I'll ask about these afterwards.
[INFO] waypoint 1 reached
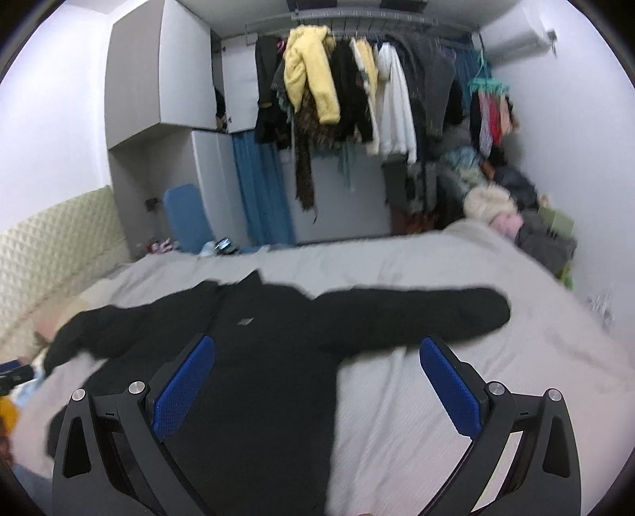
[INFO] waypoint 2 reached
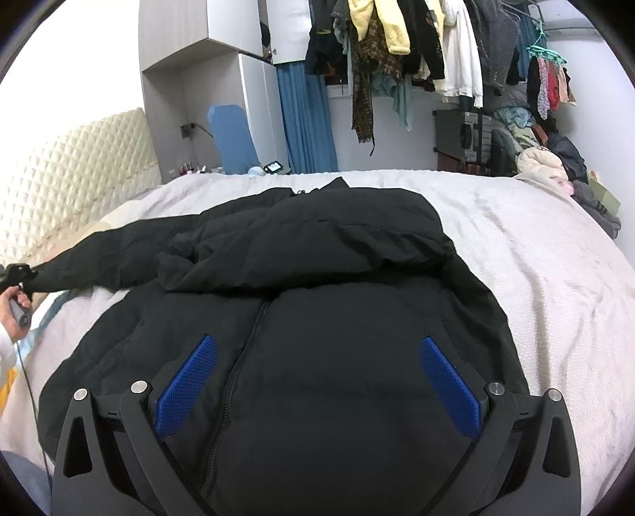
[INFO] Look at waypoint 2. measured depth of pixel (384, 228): 281 millimetres
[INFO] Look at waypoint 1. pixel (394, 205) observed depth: 2082 millimetres
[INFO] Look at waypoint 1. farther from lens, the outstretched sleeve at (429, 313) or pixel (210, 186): Pixel (210, 186)
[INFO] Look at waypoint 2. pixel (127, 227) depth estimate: 421 millimetres
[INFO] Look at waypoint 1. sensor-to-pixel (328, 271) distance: 775 millimetres
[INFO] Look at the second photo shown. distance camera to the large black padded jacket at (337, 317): 239 millimetres
